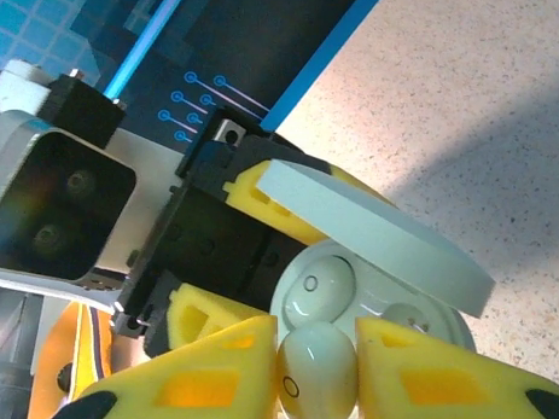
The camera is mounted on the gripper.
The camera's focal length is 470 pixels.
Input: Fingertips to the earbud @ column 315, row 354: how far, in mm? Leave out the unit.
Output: 10
